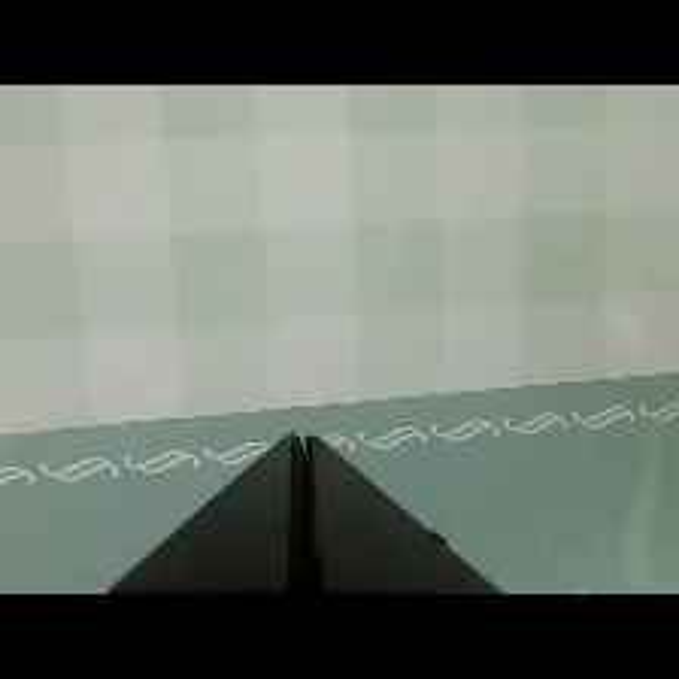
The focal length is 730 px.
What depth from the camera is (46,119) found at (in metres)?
0.290

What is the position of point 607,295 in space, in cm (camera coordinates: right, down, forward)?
(13.6, -2.6, 34.0)

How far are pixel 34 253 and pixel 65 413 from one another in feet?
0.224

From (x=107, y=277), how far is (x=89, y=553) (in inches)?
4.80

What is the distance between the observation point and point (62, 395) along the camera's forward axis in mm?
308

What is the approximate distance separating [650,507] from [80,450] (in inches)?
10.79

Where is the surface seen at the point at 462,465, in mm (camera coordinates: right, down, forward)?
(69, 54, 343)

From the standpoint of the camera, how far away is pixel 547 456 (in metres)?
0.349

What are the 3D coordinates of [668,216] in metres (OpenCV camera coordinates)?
(0.163, -0.063, 0.338)

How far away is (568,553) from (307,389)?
0.512 ft

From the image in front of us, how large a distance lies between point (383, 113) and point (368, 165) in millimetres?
22

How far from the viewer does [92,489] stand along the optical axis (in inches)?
12.47

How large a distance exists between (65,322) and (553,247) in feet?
0.712

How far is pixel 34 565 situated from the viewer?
0.317m

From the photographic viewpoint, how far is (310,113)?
12.04 inches

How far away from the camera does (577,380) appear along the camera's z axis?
345 mm

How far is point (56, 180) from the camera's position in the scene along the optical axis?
0.294 metres

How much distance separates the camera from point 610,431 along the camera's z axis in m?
0.352
